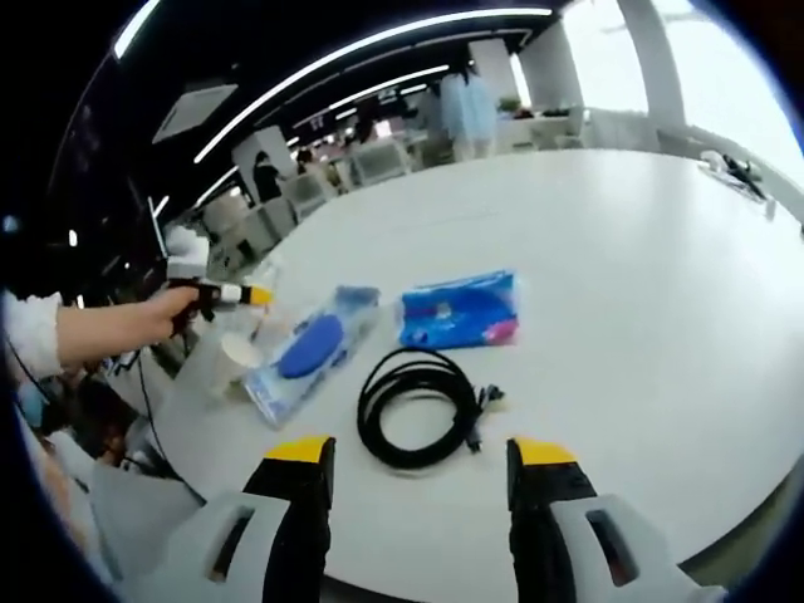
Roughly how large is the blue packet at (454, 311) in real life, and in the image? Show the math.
Actual size ~ 12.4 cm
Edges: (403, 317), (514, 305)
Size in pixels = sqrt((514 - 403)**2 + (317 - 305)**2) = 112 px
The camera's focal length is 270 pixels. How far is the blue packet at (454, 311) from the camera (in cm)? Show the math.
Distance from the camera = focal length * actual size / size in pixels = 270 * 12.4 / 112 = 29.9 cm
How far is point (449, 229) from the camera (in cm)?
48.1
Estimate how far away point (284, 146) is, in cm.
397.6
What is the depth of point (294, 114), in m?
3.689
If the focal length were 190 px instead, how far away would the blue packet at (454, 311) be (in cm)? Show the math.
Distance from the camera = focal length * actual size / size in pixels = 190 * 12.4 / 112 = 21.0 cm
